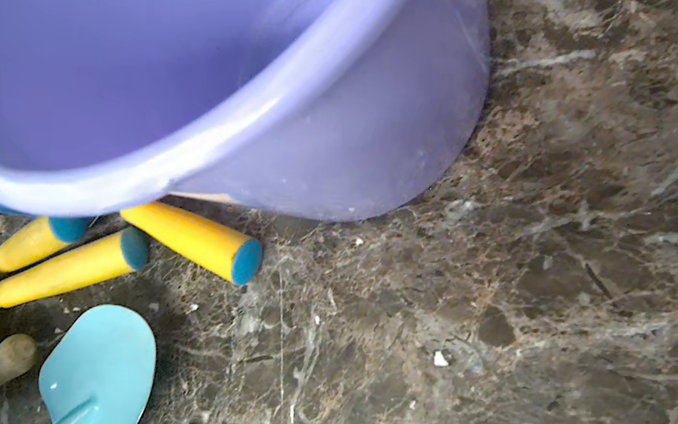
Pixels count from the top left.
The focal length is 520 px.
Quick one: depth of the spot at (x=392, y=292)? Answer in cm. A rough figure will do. It's 27 centimeters away.
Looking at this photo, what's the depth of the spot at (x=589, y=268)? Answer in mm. 238 millimeters.
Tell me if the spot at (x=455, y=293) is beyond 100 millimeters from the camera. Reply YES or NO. YES
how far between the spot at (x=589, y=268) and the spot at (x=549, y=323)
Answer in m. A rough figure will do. I'd say 0.03 meters.
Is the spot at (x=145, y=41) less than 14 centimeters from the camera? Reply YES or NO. NO
